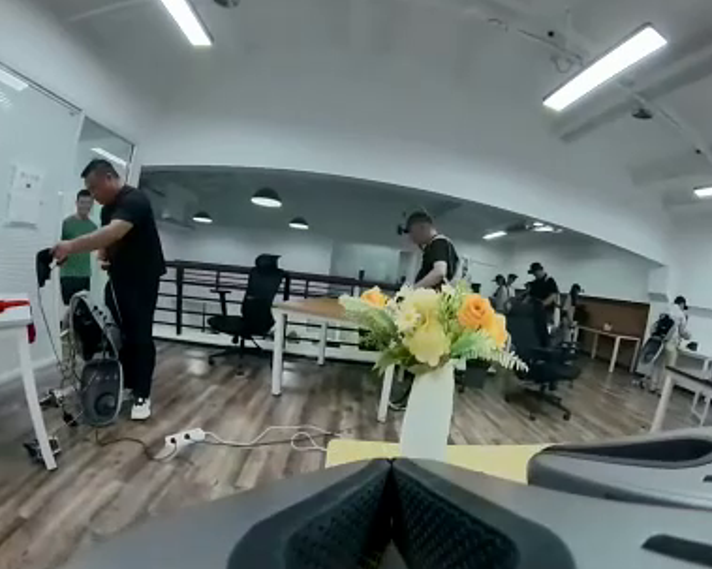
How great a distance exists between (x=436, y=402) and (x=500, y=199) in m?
3.62

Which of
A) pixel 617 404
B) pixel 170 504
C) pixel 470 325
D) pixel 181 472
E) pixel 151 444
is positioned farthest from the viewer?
pixel 617 404

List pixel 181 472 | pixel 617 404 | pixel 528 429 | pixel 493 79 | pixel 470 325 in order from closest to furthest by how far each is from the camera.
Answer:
pixel 470 325 → pixel 181 472 → pixel 528 429 → pixel 617 404 → pixel 493 79

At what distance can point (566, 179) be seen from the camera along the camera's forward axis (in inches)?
131.19

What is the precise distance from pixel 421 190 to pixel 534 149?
1761 mm

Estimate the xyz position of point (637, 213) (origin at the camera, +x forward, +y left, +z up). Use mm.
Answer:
(3413, -4559, 1370)

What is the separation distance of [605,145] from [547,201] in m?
1.50

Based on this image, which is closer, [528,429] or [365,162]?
[528,429]

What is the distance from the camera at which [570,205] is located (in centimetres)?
334.4

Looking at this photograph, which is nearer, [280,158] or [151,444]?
[151,444]

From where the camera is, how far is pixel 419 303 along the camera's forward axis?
1.146 feet

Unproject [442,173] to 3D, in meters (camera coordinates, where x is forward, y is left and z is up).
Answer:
(3.256, -1.003, 1.349)

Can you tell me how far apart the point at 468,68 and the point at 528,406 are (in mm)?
3897

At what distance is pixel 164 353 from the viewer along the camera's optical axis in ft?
9.06

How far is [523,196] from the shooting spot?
3.31 metres

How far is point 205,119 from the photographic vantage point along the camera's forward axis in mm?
3141

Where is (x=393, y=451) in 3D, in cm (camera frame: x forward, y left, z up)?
(44.2, -6.2, -29.2)

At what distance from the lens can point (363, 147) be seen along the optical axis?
321.8cm

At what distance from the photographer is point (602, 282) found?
15.496 feet

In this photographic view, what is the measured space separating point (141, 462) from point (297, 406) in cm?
110.9

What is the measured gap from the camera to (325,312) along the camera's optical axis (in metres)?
2.07

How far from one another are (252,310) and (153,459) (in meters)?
1.74

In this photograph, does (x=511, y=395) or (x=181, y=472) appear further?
(x=511, y=395)
